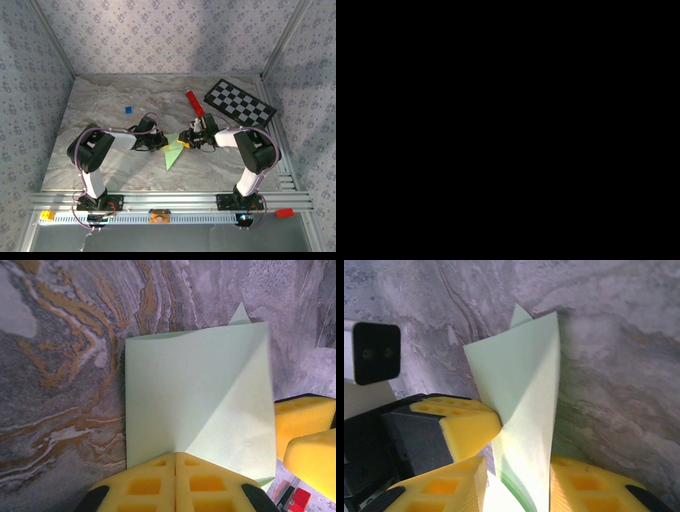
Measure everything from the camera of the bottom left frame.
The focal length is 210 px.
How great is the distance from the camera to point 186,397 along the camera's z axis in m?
0.085

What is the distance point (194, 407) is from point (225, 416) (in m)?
0.030

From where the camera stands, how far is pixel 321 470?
0.090m

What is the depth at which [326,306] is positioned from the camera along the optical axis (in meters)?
0.224

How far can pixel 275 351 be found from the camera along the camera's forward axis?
0.493ft

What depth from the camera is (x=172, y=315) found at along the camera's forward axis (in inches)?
2.77

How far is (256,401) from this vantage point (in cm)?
12.4

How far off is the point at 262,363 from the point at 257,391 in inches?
0.65

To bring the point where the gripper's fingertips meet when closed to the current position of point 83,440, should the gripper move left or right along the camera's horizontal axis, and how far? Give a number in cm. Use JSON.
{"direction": "left", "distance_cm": 2.7}

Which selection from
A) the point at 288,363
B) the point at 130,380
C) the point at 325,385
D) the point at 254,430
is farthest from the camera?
the point at 325,385

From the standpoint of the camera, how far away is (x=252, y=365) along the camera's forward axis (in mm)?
117

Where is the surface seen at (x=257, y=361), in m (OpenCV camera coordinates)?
(0.051, -0.014, 0.119)

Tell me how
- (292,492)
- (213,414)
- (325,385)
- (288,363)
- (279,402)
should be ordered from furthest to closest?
(292,492) → (325,385) → (288,363) → (279,402) → (213,414)

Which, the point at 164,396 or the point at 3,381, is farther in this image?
the point at 164,396

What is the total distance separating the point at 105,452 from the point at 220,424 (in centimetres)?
6.5

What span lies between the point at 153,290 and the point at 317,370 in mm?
320

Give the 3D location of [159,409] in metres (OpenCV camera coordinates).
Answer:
(-0.004, 0.009, 0.076)

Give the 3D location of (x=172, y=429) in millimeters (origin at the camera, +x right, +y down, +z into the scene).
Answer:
(1, 18, 85)

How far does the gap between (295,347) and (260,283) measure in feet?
0.344

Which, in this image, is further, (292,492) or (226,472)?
(292,492)

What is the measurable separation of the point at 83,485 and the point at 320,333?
28.4 cm

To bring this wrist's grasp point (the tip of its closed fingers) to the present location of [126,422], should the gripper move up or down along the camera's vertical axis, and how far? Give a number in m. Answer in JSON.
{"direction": "up", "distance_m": 0.023}

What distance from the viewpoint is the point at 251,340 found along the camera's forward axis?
11.0 centimetres

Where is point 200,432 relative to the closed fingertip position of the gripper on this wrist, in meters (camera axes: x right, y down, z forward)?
(0.013, -0.013, 0.008)

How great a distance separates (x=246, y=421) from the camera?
12.3 centimetres

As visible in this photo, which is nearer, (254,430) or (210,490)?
(210,490)

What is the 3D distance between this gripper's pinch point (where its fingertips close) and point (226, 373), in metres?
0.049
